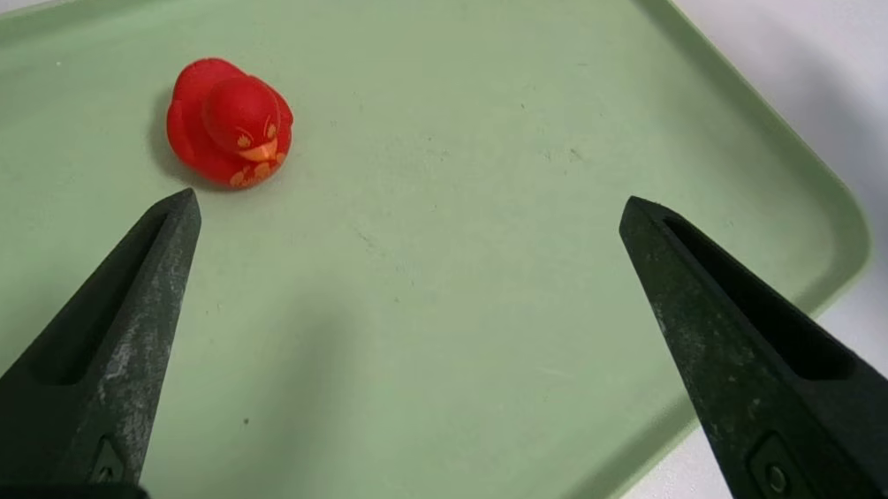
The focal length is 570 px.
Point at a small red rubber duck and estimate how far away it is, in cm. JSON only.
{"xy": [230, 118], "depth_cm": 18.8}
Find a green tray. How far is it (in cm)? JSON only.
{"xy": [422, 383], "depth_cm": 20.2}
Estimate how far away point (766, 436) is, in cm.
7.7
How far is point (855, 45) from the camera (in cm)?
34.4
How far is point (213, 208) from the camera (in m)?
0.215
